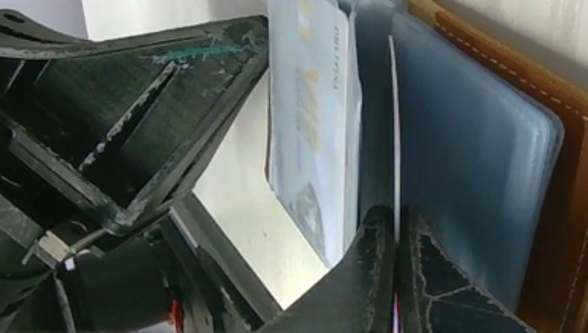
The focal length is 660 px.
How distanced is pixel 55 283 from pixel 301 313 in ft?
1.274

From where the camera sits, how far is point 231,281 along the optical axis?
38.7 cm

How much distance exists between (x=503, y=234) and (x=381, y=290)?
0.047m

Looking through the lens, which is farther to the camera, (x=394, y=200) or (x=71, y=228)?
(x=71, y=228)

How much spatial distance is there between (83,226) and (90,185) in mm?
14

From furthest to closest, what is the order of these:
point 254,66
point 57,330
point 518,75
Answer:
1. point 57,330
2. point 254,66
3. point 518,75

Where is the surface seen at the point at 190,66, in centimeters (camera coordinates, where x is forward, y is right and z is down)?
(23.2, -3.4, -3.4)

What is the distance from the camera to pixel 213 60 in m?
0.230

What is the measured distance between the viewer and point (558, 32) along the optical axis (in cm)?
11.8

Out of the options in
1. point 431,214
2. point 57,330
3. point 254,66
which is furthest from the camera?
point 57,330

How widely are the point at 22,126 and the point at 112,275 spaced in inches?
9.29

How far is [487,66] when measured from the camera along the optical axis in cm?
13.2

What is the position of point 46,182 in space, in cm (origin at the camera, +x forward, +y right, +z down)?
(23.7, -8.1, 0.5)

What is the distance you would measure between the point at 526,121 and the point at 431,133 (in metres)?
0.032

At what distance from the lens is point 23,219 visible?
230 millimetres

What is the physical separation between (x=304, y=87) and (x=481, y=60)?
68 millimetres

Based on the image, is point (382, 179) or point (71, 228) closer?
point (382, 179)

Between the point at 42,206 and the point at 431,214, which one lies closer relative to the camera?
the point at 431,214

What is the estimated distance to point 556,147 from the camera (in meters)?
0.115

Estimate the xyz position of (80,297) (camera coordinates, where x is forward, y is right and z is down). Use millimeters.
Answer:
(449, -132, 82)

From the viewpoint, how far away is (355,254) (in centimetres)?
10.9

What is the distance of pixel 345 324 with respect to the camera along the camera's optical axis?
8.1 centimetres

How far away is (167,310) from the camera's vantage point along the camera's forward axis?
1.540 ft
